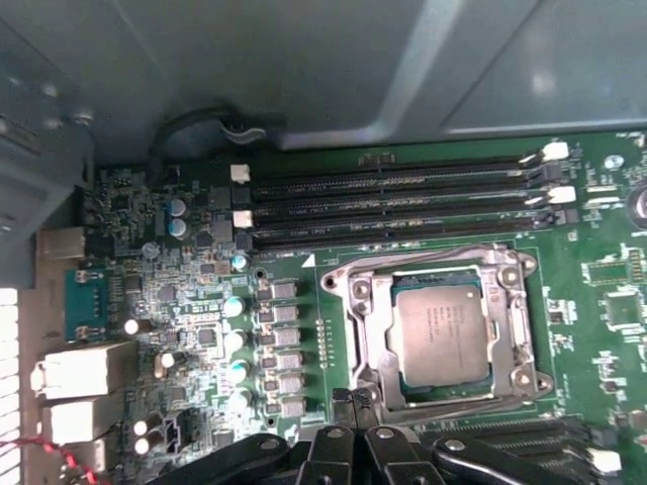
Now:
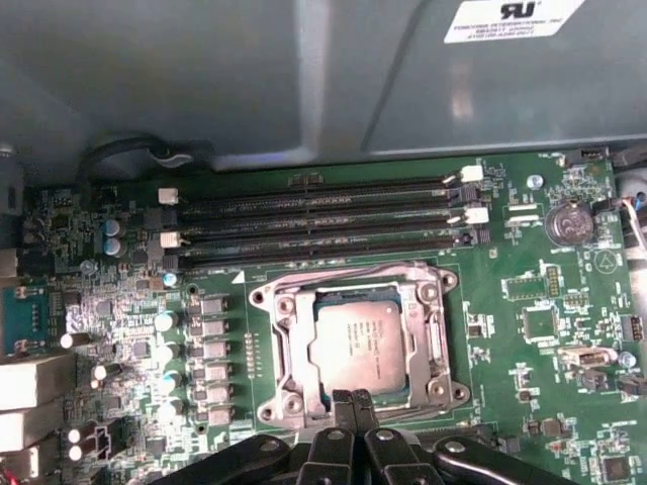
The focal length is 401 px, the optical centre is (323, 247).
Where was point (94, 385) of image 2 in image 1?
[158, 374]
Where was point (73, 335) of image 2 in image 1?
[138, 321]
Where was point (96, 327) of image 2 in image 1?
[158, 314]
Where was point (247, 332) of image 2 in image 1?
[318, 319]
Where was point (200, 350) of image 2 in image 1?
[269, 337]
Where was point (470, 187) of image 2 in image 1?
[553, 165]
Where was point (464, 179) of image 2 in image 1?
[546, 157]
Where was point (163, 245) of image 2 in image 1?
[236, 224]
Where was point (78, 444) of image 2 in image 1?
[144, 436]
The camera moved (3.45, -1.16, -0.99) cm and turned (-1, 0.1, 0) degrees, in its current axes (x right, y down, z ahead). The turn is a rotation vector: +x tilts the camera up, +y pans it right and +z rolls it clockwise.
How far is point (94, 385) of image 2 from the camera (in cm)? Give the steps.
Same point in image 1: (158, 374)
Lens distortion: small
Without the rotation = (158, 374) rotated by (1, -0.1, 0) degrees = (158, 366)
Shift in x = 158 − 94 = 64 px
Pixels from centre = 158 − 323 = -165 px
Depth = (focal length × move right − pixels from centre × move ahead) ÷ shift = (401 × 3.45 − (-165) × (-0.99)) ÷ 64 = (1383.45 − 163.35) ÷ 64 = 1220.1 ÷ 64 = 19.1 cm
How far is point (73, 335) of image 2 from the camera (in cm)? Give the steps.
Same point in image 1: (138, 321)
Lens distortion: small
Without the rotation = (138, 321) rotated by (1, -0.1, 0) degrees = (138, 314)
Shift in x = 138 − 73 = 65 px
Pixels from centre = 138 − 323 = -185 px
Depth = (focal length × move right − pixels from centre × move ahead) ÷ shift = (401 × 3.45 − (-185) × (-0.99)) ÷ 65 = (1383.45 − 183.15) ÷ 65 = 1200.3 ÷ 65 = 18.5 cm
